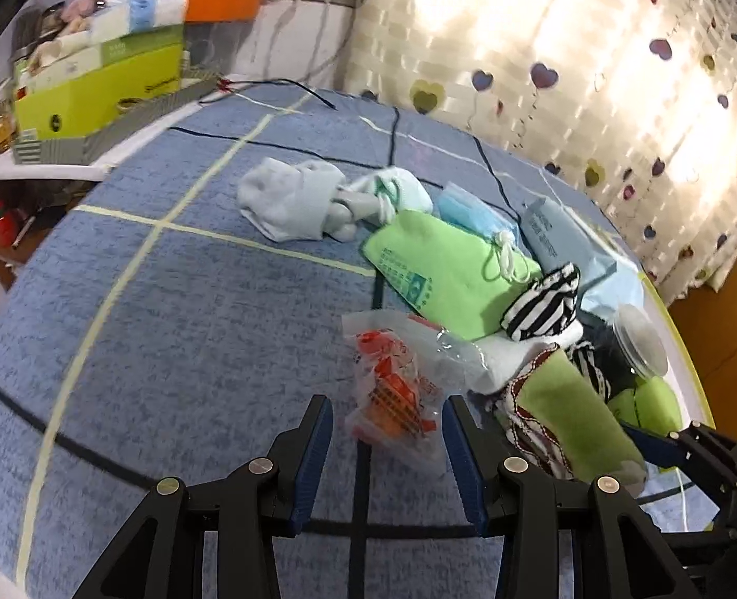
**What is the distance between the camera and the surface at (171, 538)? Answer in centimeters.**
Depth: 4.5 cm.

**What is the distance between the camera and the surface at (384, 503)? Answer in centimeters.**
Depth: 12.4 cm.

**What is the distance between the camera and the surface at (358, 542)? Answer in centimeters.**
Depth: 10.9 cm.

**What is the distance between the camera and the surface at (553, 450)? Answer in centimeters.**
Depth: 13.2 cm.

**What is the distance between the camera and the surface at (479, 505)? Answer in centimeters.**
Depth: 6.5 cm.

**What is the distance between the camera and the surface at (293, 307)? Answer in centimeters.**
Depth: 18.3 cm.

